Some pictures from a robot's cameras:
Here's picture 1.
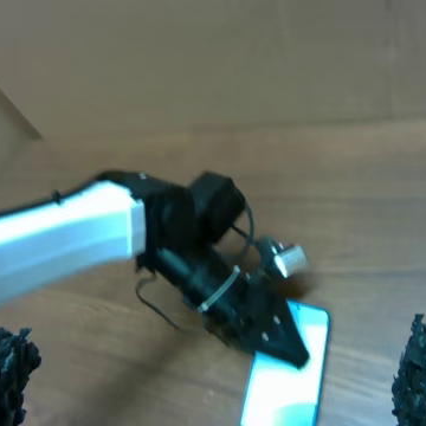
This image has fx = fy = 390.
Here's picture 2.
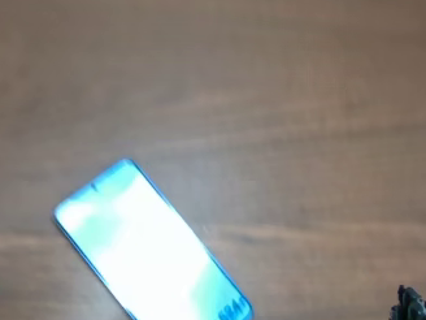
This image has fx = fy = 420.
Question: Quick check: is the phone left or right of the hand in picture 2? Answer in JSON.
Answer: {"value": "left"}

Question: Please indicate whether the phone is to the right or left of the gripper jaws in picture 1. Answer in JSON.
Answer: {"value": "right"}

